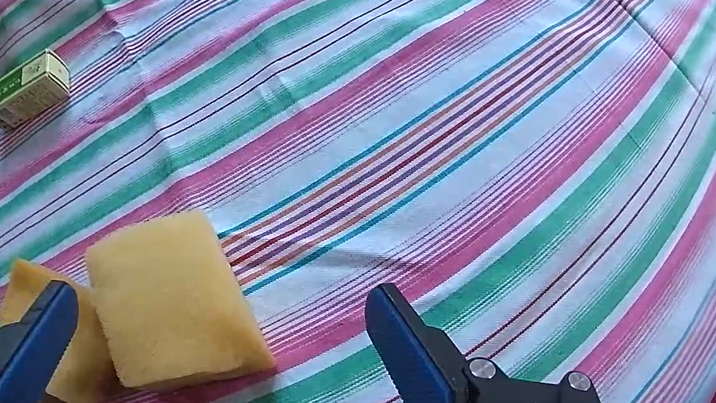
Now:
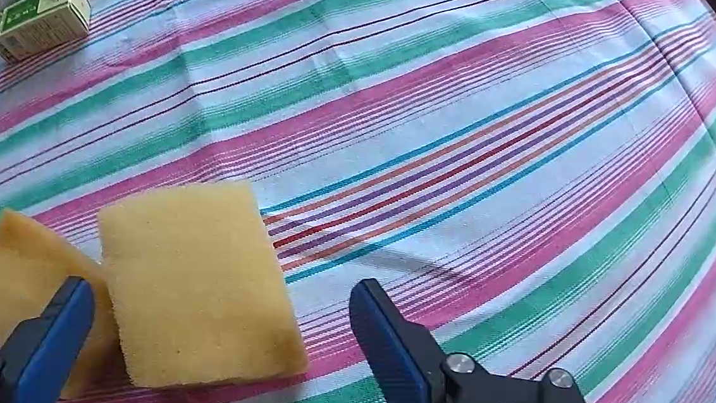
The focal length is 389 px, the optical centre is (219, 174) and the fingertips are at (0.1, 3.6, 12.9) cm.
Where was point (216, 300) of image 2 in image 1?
[181, 310]
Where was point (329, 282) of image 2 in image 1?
[289, 285]
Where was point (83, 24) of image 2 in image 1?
[63, 88]
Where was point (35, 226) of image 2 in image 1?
[43, 271]
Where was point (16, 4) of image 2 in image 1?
[3, 78]
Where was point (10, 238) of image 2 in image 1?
[23, 283]
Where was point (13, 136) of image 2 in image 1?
[18, 196]
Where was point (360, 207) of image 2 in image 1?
[310, 215]
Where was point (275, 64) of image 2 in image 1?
[228, 99]
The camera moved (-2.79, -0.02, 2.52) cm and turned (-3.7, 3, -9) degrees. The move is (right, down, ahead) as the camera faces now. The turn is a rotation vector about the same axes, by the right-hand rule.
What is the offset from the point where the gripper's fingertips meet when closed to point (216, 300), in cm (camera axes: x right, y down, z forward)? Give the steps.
In image 1: (181, 310)
Lens distortion: small
With the camera's turn undone = (181, 310) rotated by (3.7, -3, 9) degrees = (143, 274)
Shift in x = 143 - 216 = -73 px
Pixels from centre = 143 - 219 = -76 px
Depth = (focal length * move right - pixels from centre * move ahead) / shift = (389 * (-2.79) - (-76) * 2.52) / (-73) = (-1085.31 - (-191.52)) / (-73) = -893.79 / (-73) = 12.2 cm
Right of the camera = (x - centre x) * depth / focal length = (216 - 219) * 12.2 / 389 = -0.1 cm
Down from the camera = (y - centre y) * depth / focal length = (300 - 174) * 12.2 / 389 = 4.0 cm
From the fingertips = (right, down, depth) - fingertips = (-0.1, 4.0, 12.2) - (0.1, 3.6, 12.9) = (-0.2, 0.4, -0.7) cm
Between the fingers? yes
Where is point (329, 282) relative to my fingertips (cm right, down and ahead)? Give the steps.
In image 1: (289, 285)
Lens distortion: small
With the camera's turn undone = (289, 285) rotated by (3.7, -3, 9) degrees = (251, 265)
Shift in x = 251 - 329 = -78 px
Pixels from centre = 251 - 219 = 32 px
Depth = (focal length * move right - pixels from centre * move ahead) / shift = (389 * (-2.79) - 32 * 2.52) / (-78) = (-1085.31 - 80.64) / (-78) = -1165.95 / (-78) = 14.9 cm
Right of the camera: about 4.5 cm
Down from the camera: about 4.4 cm
From the fingertips = (right, down, depth) - fingertips = (4.5, 4.4, 14.9) - (0.1, 3.6, 12.9) = (4.4, 0.8, 2.0) cm
Between the fingers? no
